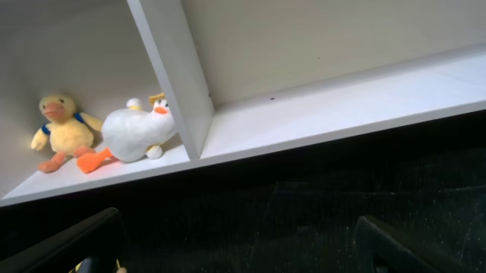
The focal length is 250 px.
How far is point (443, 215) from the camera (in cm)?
26.6
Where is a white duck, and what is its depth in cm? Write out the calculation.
Location: (137, 130)
Opposite edges: (119, 110), (129, 162)
Size in the image = √((129 − 119)² + (162 − 110)²) = 53 px
Real size ≈ 7.5 cm
Depth = focal length × real size ÷ size in the image = 250 × 7.5 ÷ 53 = 35.4 cm
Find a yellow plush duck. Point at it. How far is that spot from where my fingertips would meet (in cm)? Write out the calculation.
Where the fingertips would meet: pixel (242, 215), depth ≈ 9.9 cm
Yellow plush duck: pixel (64, 130), depth ≈ 41.3 cm
Ahead = object depth − fingertip depth = 41.3 − 9.9 = 31.4 cm
Right of the fingertips ≈ -29.6 cm
Down from the fingertips ≈ -4.5 cm
Straight-line distance = √(ahead² + right² + down²) = √(31.4² + (-29.6)² + (-4.5)²) = 43.4 cm
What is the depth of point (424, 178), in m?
0.313
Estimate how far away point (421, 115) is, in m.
0.294
